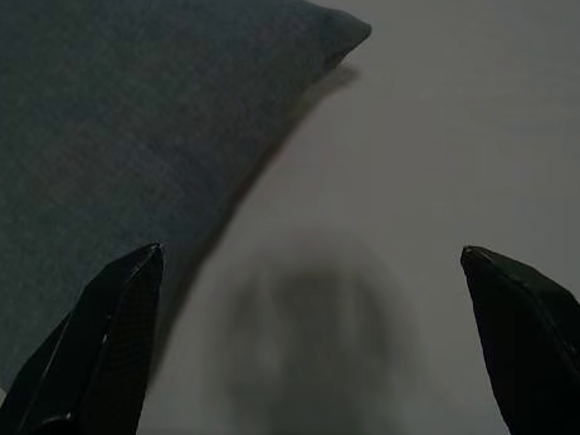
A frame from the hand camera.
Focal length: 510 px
> Tell me the depth offset from the pillow seen at (47, 111) to the surface at (269, 337). Use a full sentence.
The extra depth of the surface at (269, 337) over the pillow seen at (47, 111) is 2.8 inches.
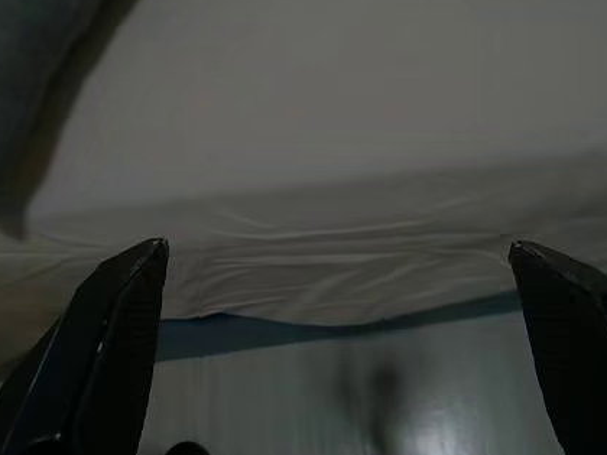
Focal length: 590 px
> Tell me the depth offset from the surface at (61, 35) to the surface at (175, 0). Use a full sentence.
The extra depth of the surface at (175, 0) over the surface at (61, 35) is 2.8 inches.
